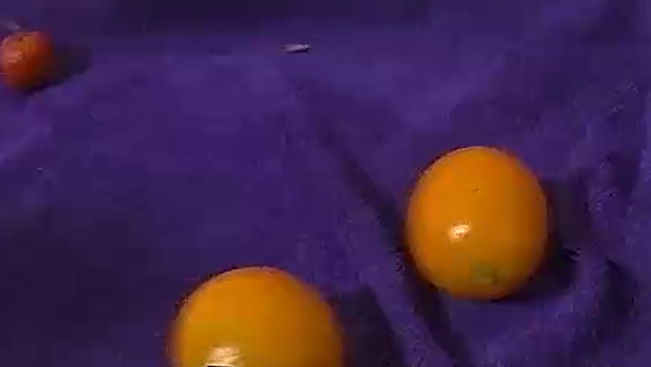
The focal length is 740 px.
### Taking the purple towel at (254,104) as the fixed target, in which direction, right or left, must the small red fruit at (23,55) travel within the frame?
right

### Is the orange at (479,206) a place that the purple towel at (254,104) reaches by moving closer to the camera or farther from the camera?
closer

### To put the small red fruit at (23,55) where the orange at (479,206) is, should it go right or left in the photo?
right

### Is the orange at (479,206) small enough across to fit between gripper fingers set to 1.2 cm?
nope

